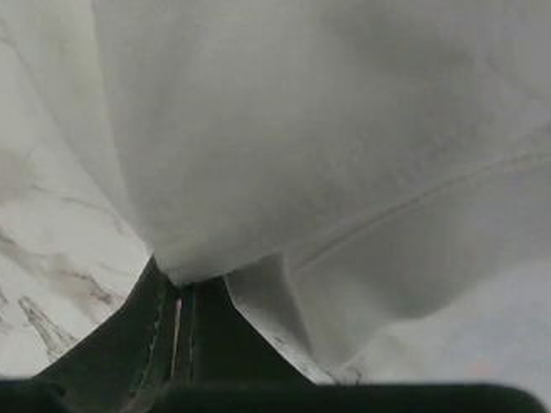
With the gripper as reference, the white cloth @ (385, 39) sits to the right.
